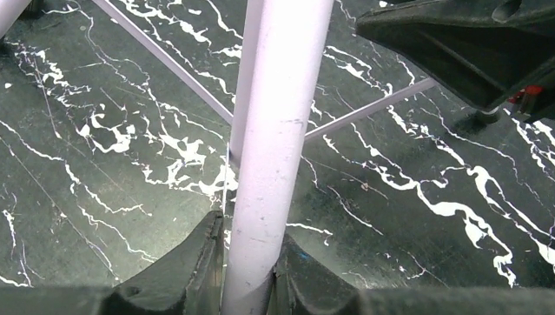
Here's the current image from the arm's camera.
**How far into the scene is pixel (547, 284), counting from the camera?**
Looks like 29.1 centimeters.

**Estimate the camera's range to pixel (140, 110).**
Somewhere near 29.0 centimeters.

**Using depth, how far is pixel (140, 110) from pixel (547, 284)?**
They're about 33.8 centimeters apart.

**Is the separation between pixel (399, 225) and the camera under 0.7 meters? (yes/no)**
yes

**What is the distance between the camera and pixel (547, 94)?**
I'd estimate 17.0 centimeters.

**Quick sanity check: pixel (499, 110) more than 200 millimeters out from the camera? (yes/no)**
yes

